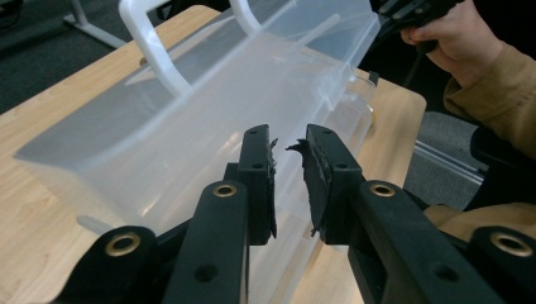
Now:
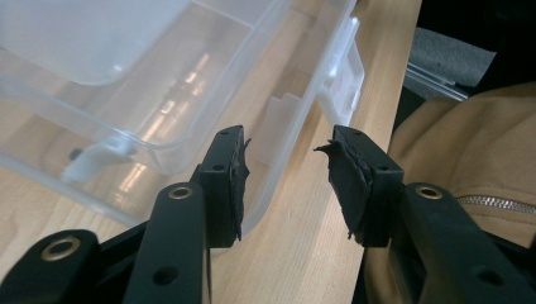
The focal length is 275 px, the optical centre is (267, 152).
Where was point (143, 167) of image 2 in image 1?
hidden
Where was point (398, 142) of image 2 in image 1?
hidden
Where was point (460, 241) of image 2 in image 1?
on the gripper
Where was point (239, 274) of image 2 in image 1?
out of view
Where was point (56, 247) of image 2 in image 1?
on the gripper
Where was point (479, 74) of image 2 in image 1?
hidden
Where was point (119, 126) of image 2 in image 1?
hidden
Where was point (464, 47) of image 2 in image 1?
hidden
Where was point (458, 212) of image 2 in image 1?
on the gripper
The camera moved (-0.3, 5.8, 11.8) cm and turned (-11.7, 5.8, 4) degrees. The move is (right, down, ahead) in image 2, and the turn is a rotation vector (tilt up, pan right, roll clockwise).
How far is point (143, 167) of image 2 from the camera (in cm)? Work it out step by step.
In image 1: hidden, so can't triangulate
Depth by eye ≈ 22.8 cm
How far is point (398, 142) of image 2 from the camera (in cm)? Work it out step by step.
In image 1: hidden, so can't triangulate
Depth by eye ≈ 32.5 cm
